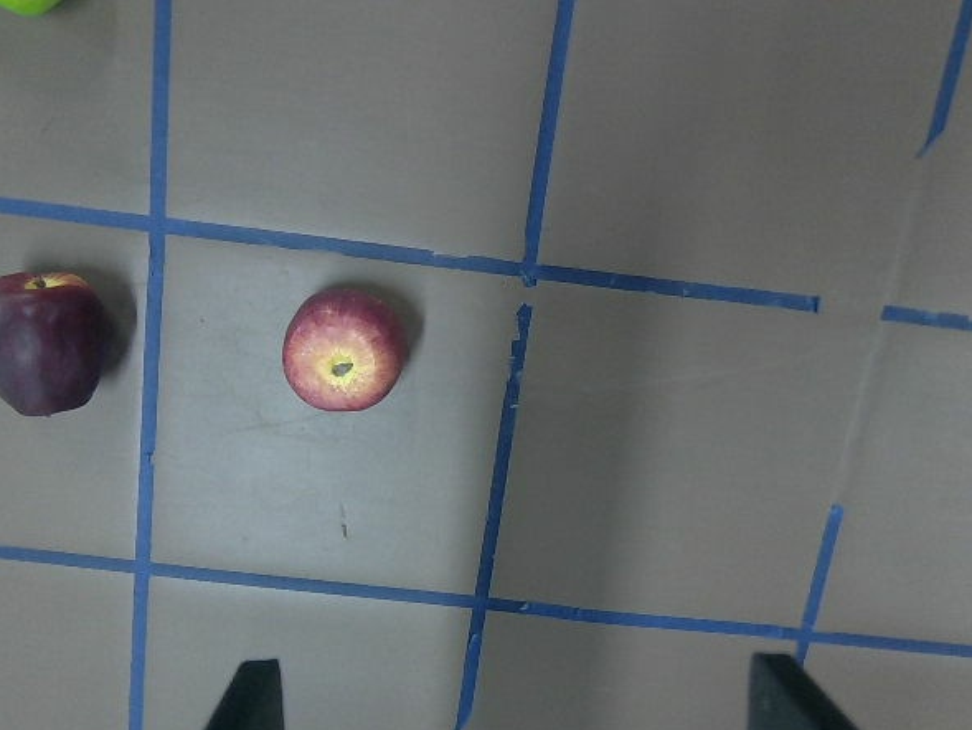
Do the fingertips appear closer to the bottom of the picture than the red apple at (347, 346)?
yes
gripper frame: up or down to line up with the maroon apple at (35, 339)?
up
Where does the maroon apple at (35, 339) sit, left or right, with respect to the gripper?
left
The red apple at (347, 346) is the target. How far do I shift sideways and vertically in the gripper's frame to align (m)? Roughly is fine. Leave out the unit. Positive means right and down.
-0.08, -0.05
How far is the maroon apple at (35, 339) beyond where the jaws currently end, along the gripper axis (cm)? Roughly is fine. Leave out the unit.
28
